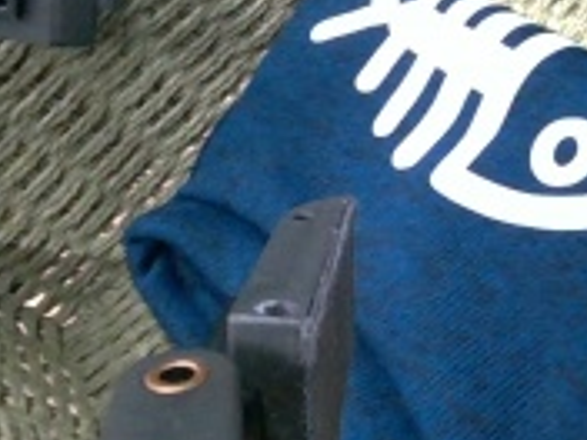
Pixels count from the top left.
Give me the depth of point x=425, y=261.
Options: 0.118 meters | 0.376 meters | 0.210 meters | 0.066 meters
0.210 meters
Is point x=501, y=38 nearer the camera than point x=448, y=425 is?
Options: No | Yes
No
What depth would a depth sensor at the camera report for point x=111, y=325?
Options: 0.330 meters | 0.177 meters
0.330 meters
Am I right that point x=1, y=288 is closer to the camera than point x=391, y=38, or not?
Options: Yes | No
No
